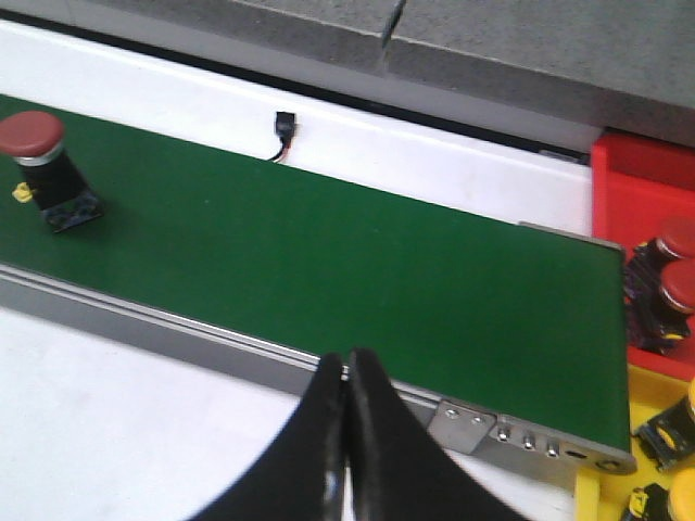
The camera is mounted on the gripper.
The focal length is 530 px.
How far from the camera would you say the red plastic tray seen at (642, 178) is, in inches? 20.9
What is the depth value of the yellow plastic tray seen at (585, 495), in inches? 12.9
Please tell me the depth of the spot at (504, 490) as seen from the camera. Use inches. 14.0
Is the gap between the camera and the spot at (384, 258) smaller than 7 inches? No.
